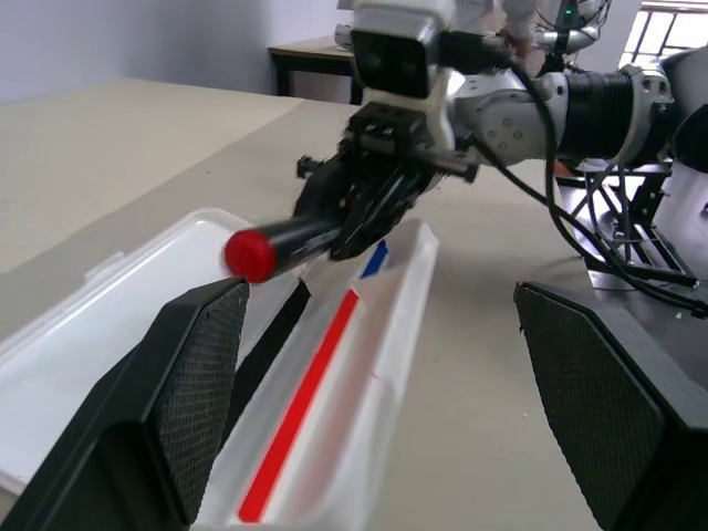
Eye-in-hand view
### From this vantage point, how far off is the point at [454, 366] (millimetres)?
236 mm

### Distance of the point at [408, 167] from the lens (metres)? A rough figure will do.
0.24 m

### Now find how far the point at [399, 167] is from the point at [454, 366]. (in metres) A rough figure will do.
0.11 m

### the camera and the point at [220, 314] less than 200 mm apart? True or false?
true

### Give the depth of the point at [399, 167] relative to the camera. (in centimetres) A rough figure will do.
24 cm

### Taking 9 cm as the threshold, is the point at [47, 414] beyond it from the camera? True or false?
true

